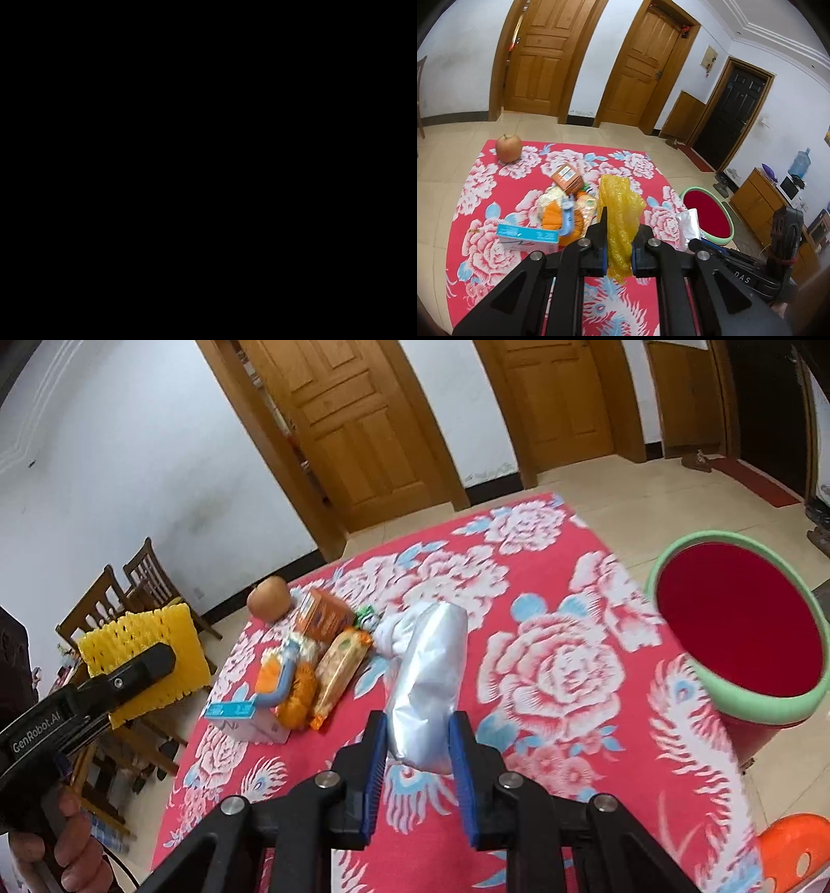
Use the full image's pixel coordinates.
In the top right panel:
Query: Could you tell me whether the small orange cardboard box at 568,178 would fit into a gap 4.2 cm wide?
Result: no
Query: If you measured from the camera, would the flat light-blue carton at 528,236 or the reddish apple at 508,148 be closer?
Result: the flat light-blue carton
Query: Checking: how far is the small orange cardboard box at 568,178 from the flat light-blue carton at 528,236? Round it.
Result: 13 cm
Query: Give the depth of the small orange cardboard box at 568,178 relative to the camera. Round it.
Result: 27 cm
